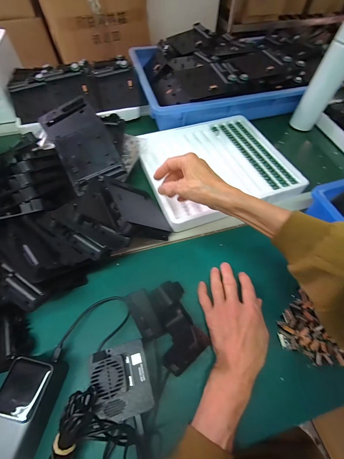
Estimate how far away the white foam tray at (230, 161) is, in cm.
49.0
